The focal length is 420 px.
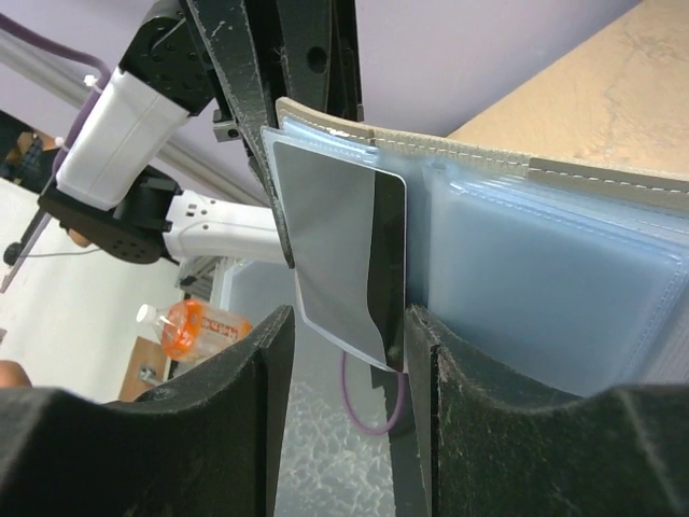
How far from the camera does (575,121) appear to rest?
52.3 centimetres

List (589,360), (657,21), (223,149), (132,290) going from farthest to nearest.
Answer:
1. (132,290)
2. (223,149)
3. (657,21)
4. (589,360)

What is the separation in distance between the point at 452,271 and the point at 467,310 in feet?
0.040

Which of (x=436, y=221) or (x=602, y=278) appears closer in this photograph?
(x=602, y=278)

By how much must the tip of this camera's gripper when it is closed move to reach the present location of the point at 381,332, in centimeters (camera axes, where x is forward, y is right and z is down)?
(0.7, 1.2, 0.9)

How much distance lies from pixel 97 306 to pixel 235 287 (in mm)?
2141

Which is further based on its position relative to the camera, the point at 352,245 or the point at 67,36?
the point at 67,36

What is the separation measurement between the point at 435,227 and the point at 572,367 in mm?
50

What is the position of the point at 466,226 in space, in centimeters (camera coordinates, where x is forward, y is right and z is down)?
(10.8, 2.9, -1.0)

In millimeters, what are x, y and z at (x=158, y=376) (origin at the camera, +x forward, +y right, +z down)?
(2742, -1259, 732)

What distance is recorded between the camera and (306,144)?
0.447 feet

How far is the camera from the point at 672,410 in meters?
0.033

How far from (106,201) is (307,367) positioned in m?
0.379

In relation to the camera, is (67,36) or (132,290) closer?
(67,36)

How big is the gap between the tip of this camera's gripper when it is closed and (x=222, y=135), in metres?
0.129

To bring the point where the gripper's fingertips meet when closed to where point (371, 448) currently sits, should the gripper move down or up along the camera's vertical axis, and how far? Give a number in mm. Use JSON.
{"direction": "down", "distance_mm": 209}

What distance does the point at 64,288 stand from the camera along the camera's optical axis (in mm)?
2542

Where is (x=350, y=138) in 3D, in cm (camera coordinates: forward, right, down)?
(12.3, 0.0, -3.7)

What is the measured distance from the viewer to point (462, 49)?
0.597 meters

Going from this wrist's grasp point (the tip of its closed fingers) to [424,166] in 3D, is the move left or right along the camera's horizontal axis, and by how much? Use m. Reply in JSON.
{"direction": "right", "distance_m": 0.021}

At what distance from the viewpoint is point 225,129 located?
218mm

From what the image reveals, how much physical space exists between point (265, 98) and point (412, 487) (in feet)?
1.426

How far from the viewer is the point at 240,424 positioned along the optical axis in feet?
0.250

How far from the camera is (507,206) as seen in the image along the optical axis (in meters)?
0.099

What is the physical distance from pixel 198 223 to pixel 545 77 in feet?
1.667

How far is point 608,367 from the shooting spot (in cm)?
10.2

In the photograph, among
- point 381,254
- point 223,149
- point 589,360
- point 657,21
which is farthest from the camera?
point 223,149
